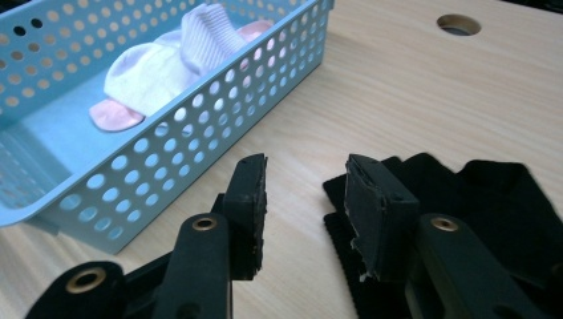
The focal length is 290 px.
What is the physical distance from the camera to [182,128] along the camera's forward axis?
0.609ft

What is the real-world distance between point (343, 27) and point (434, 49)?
0.356 feet

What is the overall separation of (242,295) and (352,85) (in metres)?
0.216

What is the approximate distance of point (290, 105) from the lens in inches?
10.89

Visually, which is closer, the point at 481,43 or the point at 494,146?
the point at 494,146

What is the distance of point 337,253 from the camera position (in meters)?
0.190

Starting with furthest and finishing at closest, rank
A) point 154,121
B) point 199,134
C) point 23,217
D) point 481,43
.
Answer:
point 481,43
point 199,134
point 154,121
point 23,217

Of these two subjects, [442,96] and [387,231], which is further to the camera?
[442,96]

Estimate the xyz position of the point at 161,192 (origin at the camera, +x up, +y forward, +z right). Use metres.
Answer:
(-0.023, 0.201, -0.084)

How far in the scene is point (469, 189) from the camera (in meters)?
0.199

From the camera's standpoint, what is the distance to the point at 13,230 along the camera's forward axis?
0.699 feet

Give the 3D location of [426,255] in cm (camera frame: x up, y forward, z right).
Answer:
(-2.1, 6.3, 3.2)

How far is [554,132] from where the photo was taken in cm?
24.5

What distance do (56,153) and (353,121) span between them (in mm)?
268

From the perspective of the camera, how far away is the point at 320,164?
0.237 m

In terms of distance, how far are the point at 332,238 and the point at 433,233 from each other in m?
0.133

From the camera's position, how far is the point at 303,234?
0.203m

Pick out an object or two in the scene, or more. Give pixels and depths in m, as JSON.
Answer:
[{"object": "black socks", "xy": [480, 200], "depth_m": 0.192}]
